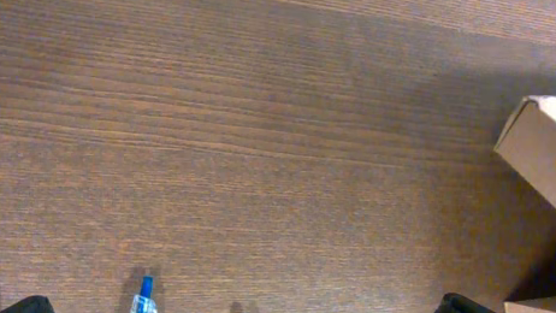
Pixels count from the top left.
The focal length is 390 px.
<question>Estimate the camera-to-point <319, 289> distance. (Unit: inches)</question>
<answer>9.2 inches</answer>
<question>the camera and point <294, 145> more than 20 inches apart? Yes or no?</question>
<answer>no</answer>
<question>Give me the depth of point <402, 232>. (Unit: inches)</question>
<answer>10.1 inches</answer>
